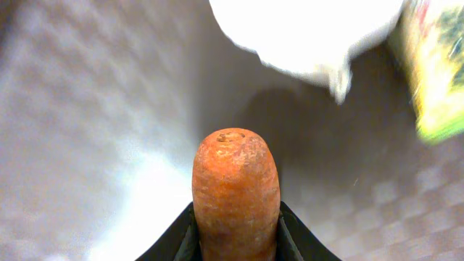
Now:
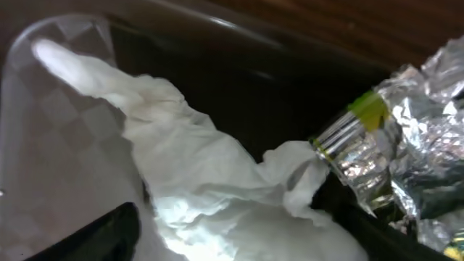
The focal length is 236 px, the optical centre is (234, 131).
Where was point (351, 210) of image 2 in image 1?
on the gripper
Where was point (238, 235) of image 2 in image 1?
out of view
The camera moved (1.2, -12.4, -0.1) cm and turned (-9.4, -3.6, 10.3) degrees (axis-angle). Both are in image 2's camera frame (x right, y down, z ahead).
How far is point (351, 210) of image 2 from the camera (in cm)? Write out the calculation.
Match in image 1: it moves with the camera, so can't triangulate
Depth by eye ≈ 7.9 cm
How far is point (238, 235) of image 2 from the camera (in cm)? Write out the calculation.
Match in image 1: out of view, so can't triangulate
Depth by eye ≈ 7.2 cm
